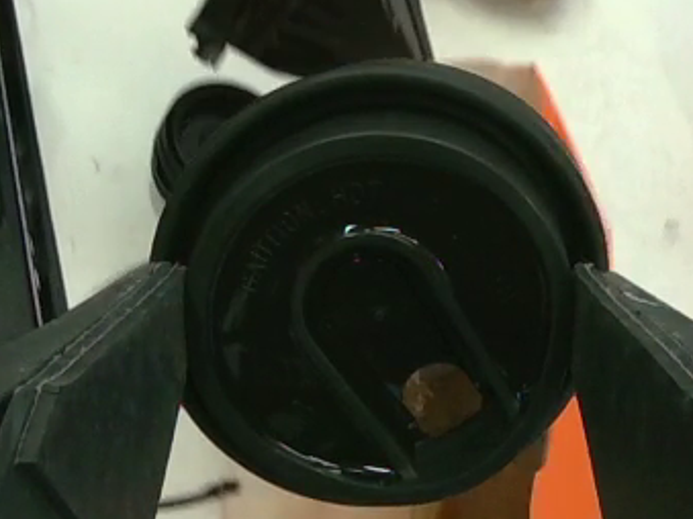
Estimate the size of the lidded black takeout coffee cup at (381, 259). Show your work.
Physical size ≈ 7.8 cm
Edges: (341, 70), (433, 500)
Apparent size = √((433 − 341)² + (500 − 70)²) = 440 px
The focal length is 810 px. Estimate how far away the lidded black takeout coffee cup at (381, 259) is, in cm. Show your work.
Depth = focal length × physical size / apparent size = 810 × 7.8 / 440 = 14.4 cm
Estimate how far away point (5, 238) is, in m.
0.543
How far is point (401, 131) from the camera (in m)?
0.133
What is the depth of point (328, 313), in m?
0.141
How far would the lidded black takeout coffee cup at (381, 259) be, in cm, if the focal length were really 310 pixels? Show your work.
Depth = focal length × physical size / apparent size = 310 × 7.8 / 440 = 5.5 cm
